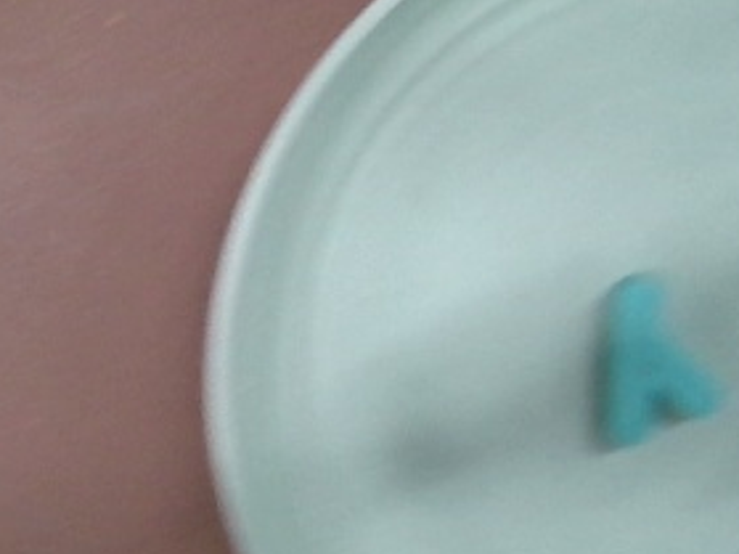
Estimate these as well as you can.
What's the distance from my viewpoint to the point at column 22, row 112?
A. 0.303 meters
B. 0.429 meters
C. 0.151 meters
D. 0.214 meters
D
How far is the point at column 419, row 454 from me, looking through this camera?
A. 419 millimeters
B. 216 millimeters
B
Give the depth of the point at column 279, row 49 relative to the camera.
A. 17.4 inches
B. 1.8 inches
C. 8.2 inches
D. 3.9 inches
C
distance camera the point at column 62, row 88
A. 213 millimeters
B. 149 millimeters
A
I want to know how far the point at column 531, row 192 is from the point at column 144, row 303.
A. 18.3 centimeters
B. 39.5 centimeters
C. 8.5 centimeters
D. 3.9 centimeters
C
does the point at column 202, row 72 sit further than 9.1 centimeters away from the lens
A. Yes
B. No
A
